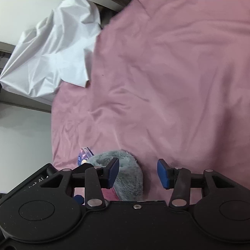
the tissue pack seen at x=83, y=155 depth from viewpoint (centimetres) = 29.7
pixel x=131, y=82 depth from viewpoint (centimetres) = 23.3
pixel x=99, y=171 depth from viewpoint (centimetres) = 9.8
